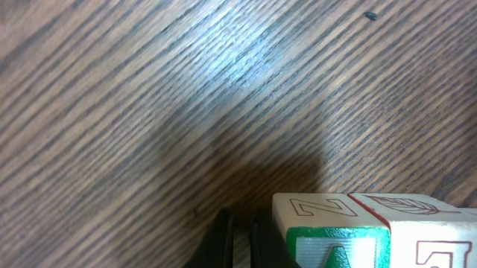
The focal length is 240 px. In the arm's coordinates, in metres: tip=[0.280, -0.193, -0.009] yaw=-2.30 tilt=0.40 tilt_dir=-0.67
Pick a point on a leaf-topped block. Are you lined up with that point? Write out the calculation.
Leaf-topped block: at (433, 228)
Spot straight below the gripper: (237, 217)
Gap right in the picture ~ 0.058 m
Gap up in the picture ~ 0.009 m (measured parallel to the ground, though from here the point appears below the landing spot)
Picture right, in the arm's axes = (cos(yaw), sin(yaw)) = (cos(-2.30), sin(-2.30)) = (-0.666, -0.746)
Picture up, in the arm's axes = (-sin(yaw), cos(yaw)) = (0.746, -0.666)
Move = gap right * picture right + gap up * picture up = 0.058 * (-0.666, -0.746) + 0.009 * (0.746, -0.666) = (-0.032, -0.049) m
Goal = tip + move = (0.280, -0.193) + (-0.032, -0.049) = (0.248, -0.242) m
Length of the move = sqrt((-0.032)**2 + (-0.049)**2) = 0.059 m
Lined up (within 0.02 m)? 0.059 >= 0.02, so no
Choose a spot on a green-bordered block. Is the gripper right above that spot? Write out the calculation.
Green-bordered block: at (337, 237)
Spot straight below the gripper: (237, 217)
Gap right in the picture ~ 0.029 m
Gap up in the picture ~ 0.006 m (measured parallel to the ground, though from here the point appears below the landing spot)
Picture right, in the arm's axes = (cos(yaw), sin(yaw)) = (cos(-2.30), sin(-2.30)) = (-0.666, -0.746)
Picture up, in the arm's axes = (-sin(yaw), cos(yaw)) = (0.746, -0.666)
Move = gap right * picture right + gap up * picture up = 0.029 * (-0.666, -0.746) + 0.006 * (0.746, -0.666) = (-0.015, -0.026) m
Goal = tip + move = (0.280, -0.193) + (-0.015, -0.026) = (0.265, -0.219) m
Length of the move = sqrt((-0.015)**2 + (-0.026)**2) = 0.030 m
Lined up (within 0.02 m)? 0.030 >= 0.02, so no
